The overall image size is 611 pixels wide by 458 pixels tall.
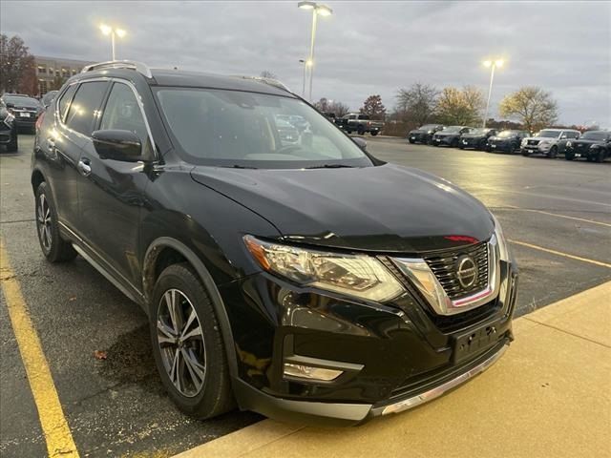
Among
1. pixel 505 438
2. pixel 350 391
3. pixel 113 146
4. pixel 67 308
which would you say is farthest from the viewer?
pixel 67 308

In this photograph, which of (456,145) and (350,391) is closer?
(350,391)

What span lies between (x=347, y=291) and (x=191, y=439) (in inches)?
45.2

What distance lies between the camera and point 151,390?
2.90 m

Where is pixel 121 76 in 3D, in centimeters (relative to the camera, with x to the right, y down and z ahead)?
(-138, -115, 373)

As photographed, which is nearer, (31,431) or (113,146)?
(31,431)

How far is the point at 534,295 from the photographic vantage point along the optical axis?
463cm

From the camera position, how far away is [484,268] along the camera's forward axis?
2.50 meters

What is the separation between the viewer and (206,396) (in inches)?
96.3

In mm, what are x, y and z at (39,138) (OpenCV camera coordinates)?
(-2715, -921, 5062)

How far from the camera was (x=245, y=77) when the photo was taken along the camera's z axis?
14.3 ft

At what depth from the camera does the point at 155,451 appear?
2.37m

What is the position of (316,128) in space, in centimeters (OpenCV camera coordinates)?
(9, -81, 401)

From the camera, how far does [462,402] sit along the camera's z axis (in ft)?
9.16

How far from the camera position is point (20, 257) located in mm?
5156

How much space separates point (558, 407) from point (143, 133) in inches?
117

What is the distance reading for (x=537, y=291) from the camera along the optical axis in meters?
4.75

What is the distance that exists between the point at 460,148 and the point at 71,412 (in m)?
35.9

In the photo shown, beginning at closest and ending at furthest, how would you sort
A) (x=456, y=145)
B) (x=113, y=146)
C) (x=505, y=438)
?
(x=505, y=438) < (x=113, y=146) < (x=456, y=145)

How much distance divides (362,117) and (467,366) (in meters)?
49.4

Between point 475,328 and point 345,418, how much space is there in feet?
2.50

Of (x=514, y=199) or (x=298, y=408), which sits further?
(x=514, y=199)

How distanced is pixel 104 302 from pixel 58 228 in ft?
3.26
